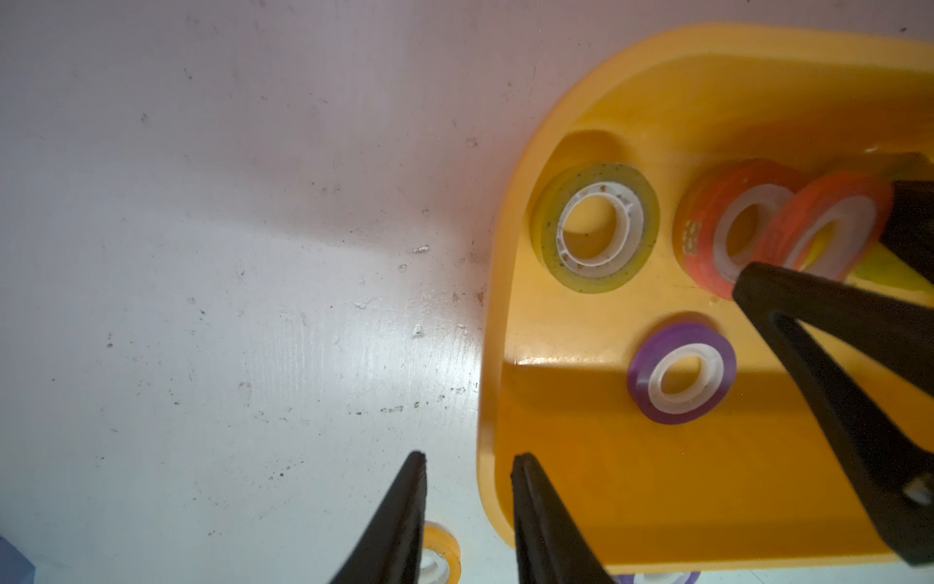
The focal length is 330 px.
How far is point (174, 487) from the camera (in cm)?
17.8
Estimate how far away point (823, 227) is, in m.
0.125
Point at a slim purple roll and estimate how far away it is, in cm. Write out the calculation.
Location: (689, 333)
Endpoints: (637, 403), (727, 341)
Size in pixels = √((727 − 637)² + (403 − 341)²) = 109 px
Real size ≈ 5.3 cm
Depth = focal length × real size ÷ size in pixels = 330 × 5.3 ÷ 109 = 16.0 cm
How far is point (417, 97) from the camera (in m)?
0.128
